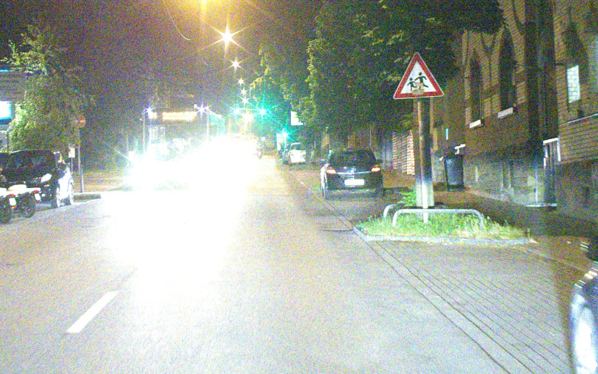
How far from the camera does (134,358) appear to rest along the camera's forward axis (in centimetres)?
974

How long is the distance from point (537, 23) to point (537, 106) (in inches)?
71.6

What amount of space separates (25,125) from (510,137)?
23363mm

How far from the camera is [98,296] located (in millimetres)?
13891

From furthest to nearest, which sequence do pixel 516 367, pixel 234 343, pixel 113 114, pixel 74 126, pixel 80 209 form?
pixel 113 114 > pixel 74 126 > pixel 80 209 > pixel 234 343 > pixel 516 367

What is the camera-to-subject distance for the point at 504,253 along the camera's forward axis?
1827 centimetres

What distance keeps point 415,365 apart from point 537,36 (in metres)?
20.6

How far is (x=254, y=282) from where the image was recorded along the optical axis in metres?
15.1

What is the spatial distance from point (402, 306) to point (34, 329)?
3508mm

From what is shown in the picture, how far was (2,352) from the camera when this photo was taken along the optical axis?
1020 centimetres

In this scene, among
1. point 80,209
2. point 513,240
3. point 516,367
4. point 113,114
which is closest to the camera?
point 516,367

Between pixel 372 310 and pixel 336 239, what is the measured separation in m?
9.30

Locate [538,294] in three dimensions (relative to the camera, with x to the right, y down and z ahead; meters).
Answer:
(2.42, 1.08, 13.46)

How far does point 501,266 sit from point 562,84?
13.1m

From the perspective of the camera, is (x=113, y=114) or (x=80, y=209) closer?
(x=80, y=209)

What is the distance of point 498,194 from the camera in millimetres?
33888

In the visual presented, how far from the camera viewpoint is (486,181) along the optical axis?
118ft

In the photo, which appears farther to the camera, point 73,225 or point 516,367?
point 73,225

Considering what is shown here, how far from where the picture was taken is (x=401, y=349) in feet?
33.5

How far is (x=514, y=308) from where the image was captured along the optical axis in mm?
12367

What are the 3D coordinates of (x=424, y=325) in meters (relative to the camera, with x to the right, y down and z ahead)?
(1.08, 1.19, 11.43)

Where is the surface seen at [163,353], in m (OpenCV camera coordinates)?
(-1.01, 1.24, 9.97)

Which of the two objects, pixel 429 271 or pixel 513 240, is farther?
pixel 513 240
